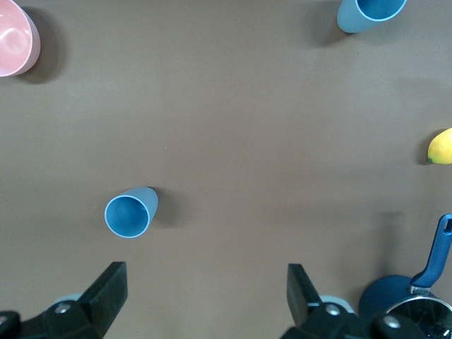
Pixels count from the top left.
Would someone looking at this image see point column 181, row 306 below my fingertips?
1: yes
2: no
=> 1
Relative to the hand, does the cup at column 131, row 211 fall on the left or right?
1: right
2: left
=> 2
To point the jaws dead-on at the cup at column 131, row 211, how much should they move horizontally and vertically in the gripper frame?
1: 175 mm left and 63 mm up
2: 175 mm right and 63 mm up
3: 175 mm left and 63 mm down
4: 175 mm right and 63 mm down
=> 3
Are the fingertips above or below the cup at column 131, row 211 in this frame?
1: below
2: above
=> 1
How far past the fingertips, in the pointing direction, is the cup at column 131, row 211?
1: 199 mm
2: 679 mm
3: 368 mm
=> 3
